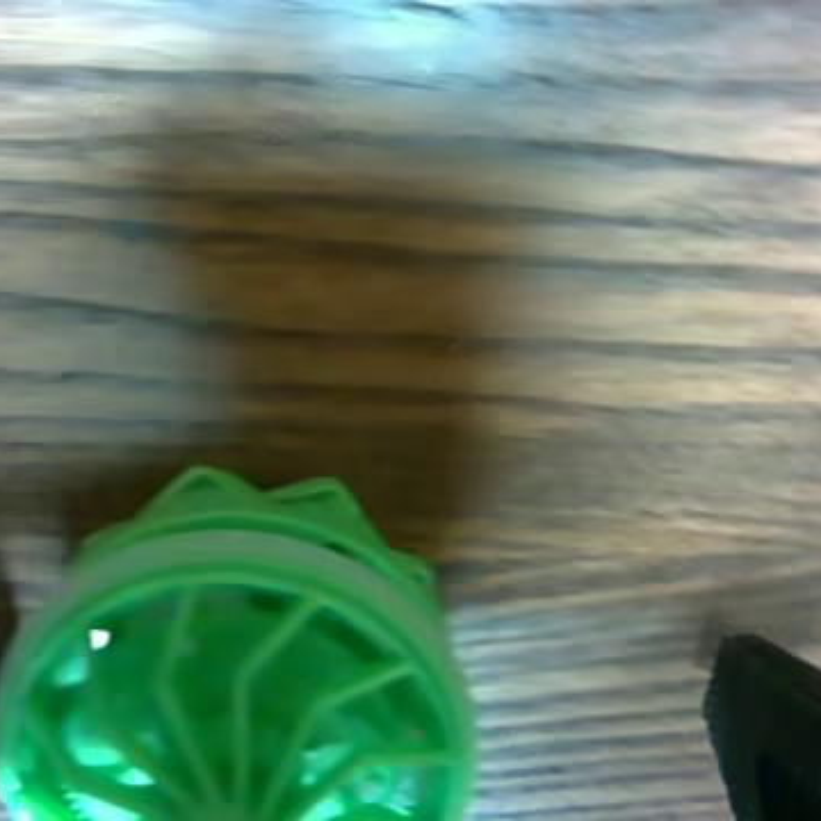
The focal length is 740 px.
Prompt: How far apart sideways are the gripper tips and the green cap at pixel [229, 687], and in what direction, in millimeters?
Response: 12 mm left

